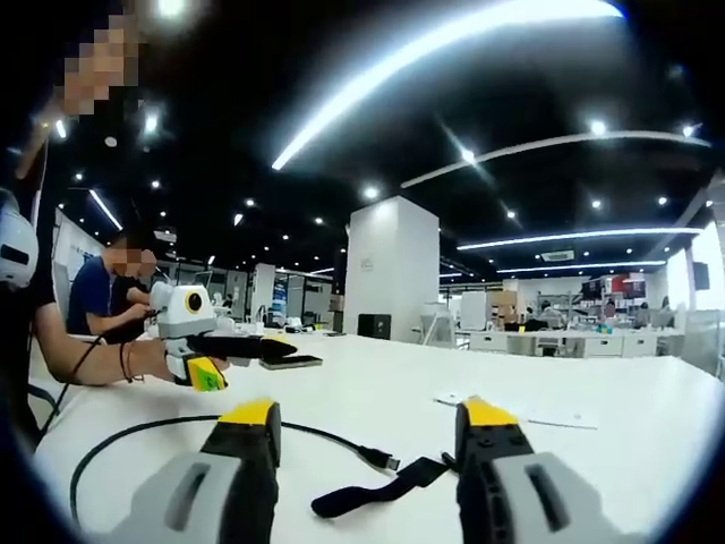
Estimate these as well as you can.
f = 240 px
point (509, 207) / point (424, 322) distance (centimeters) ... 251.3
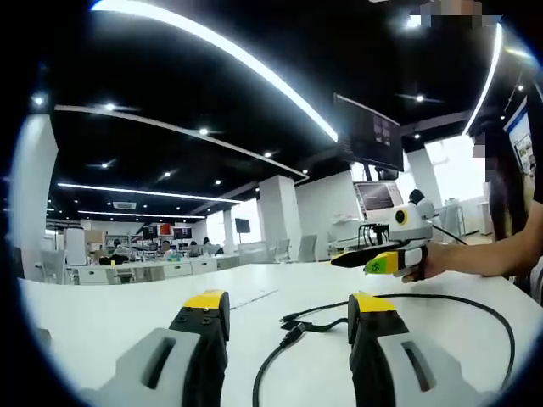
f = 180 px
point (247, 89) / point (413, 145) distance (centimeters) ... 417.4
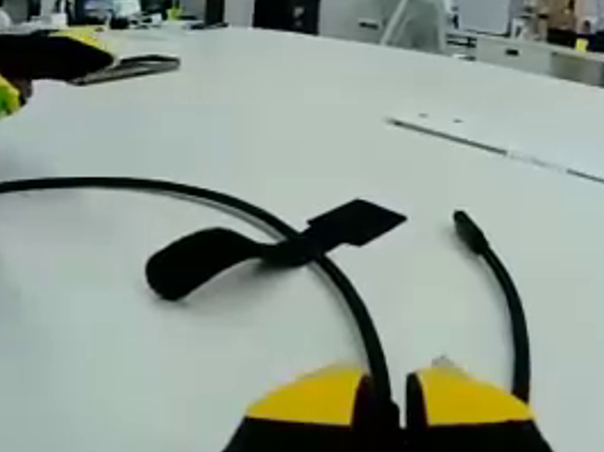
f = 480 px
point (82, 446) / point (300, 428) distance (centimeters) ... 6.9
